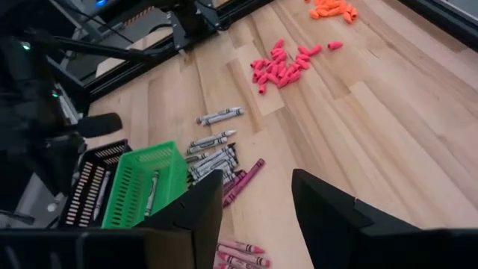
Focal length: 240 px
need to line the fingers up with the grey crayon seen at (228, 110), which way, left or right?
Left.
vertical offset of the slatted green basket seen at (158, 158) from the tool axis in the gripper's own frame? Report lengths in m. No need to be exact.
Down by 0.12 m.
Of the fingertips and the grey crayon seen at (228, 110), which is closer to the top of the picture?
The grey crayon seen at (228, 110).
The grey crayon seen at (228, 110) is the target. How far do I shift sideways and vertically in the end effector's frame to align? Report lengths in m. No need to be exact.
Left by 0.03 m, down by 0.06 m.
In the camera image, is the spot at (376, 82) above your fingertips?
Yes.
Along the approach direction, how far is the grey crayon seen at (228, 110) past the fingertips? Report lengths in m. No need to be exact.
About 0.33 m.
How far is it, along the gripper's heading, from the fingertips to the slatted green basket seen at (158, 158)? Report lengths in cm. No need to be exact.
About 27 cm.
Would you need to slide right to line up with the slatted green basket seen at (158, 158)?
No.
